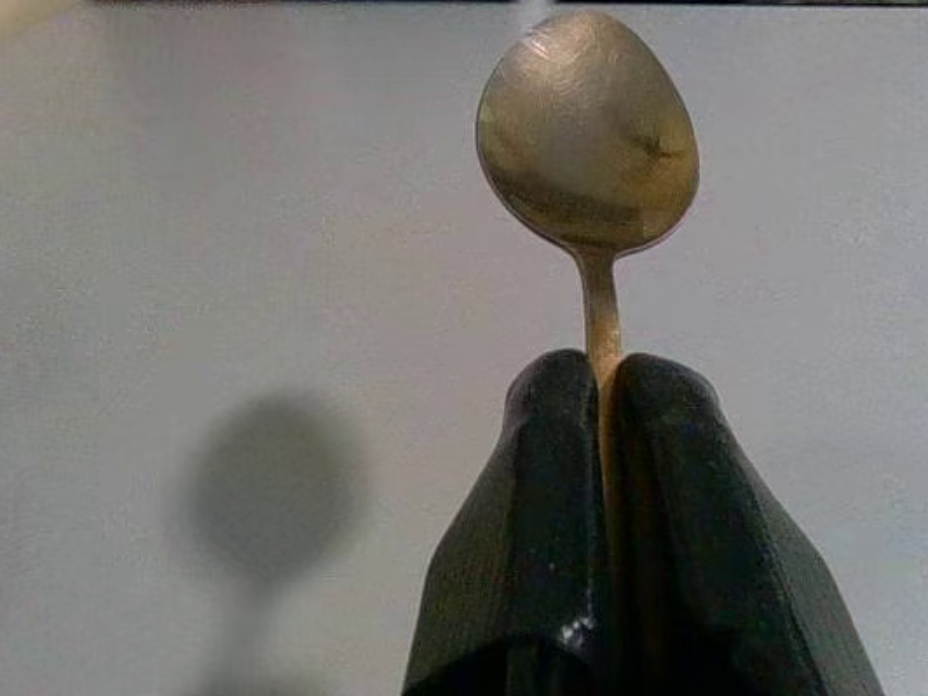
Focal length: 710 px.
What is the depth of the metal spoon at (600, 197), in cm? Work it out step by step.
Physical size ≈ 3.4 cm
Opposite edges: (535, 231), (694, 149)
Apparent size = √((694 - 535)² + (231 - 149)²) = 179 px
Depth = focal length · physical size / apparent size = 710 · 3.4 / 179 = 13.5 cm
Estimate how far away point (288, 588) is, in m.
0.17
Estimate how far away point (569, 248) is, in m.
0.12
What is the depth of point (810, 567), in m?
0.06
